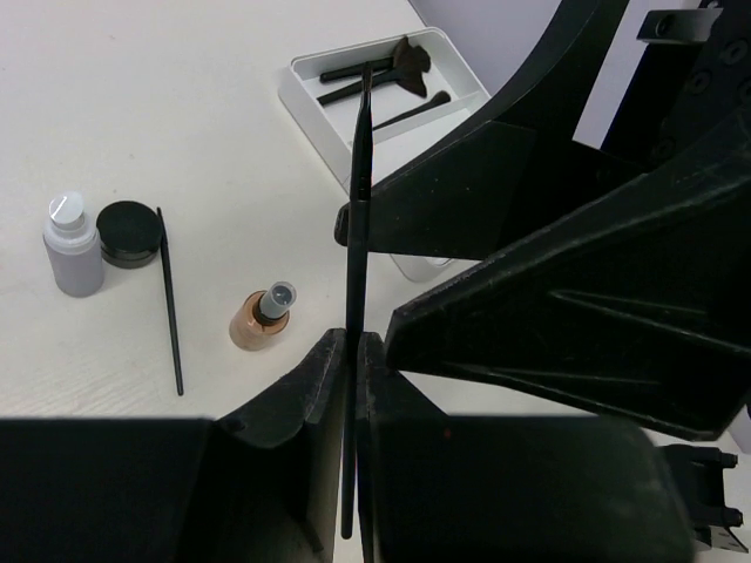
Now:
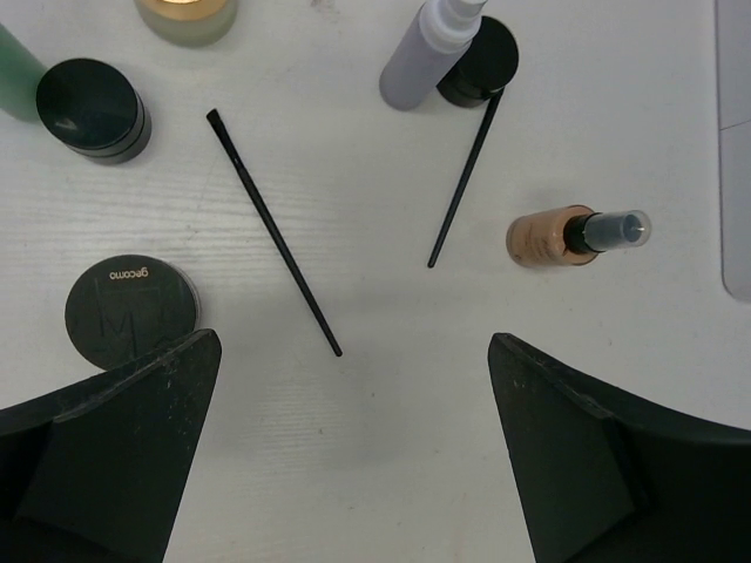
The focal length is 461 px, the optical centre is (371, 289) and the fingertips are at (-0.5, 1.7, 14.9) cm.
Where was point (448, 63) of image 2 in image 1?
[96, 254]
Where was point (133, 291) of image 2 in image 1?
out of view
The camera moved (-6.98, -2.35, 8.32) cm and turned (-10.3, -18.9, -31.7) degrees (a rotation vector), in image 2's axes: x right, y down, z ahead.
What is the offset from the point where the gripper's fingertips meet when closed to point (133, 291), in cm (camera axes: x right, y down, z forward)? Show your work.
Same point in image 1: out of view, so can't triangulate
Depth by eye ~ 23.0 cm
Right of the camera = (x - centre x) * depth / focal length = (133 - 371) * 23.0 / 461 = -11.9 cm
Down from the camera = (y - centre y) * depth / focal length = (291 - 289) * 23.0 / 461 = 0.1 cm
Offset = (right, down, depth) - fingertips = (-11.9, 0.1, 23.0) - (-0.5, 1.7, 14.9) = (-11.4, -1.6, 8.1) cm
Between the fingers? no
